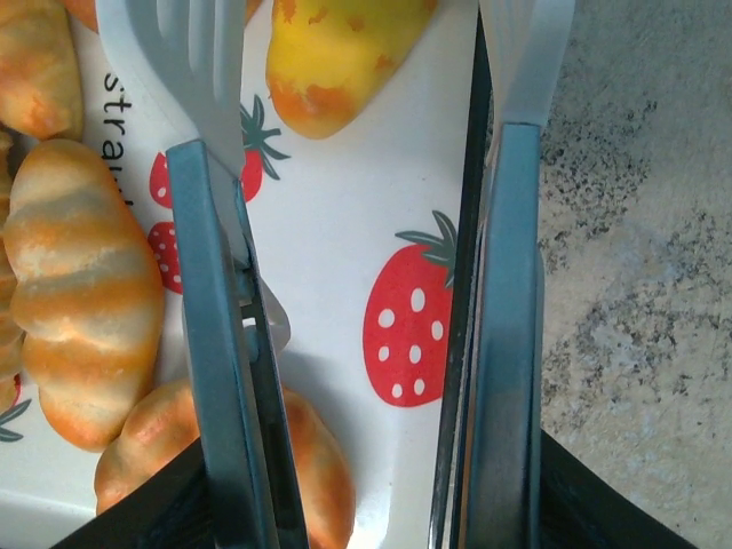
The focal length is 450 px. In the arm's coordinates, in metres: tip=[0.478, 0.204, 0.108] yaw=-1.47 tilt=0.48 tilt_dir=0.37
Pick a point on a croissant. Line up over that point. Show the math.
Croissant: at (87, 303)
Where the gripper would land: (404, 345)
Offset right in the picture ≈ -0.119 m
Offset up in the picture ≈ 0.020 m
Picture right, in the arm's axes = (cos(yaw), sin(yaw)) = (cos(-1.47), sin(-1.47)) = (0.101, -0.995)
Picture up, in the arm's axes = (-sin(yaw), cos(yaw)) = (0.995, 0.101)
Move = offset right × picture right + offset up × picture up = -0.119 × (0.101, -0.995) + 0.020 × (0.995, 0.101) = (0.008, 0.120) m
Goal = tip + move = (0.478, 0.204) + (0.008, 0.120) = (0.486, 0.324) m
Length of the move = √(0.008² + 0.120²) = 0.120 m
Lined up before moving (within 0.02 m)? 0.120 ≥ 0.02, so no
